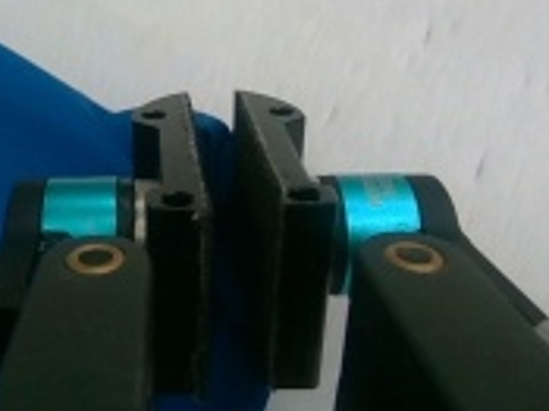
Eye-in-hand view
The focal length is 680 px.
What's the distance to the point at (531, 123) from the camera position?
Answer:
About 0.139 m
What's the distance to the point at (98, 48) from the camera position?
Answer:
About 0.152 m
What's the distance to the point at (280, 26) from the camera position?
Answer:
About 0.153 m
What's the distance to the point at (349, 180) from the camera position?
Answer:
About 0.092 m
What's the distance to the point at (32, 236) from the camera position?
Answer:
About 0.081 m
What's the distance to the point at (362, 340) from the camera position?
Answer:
About 0.075 m
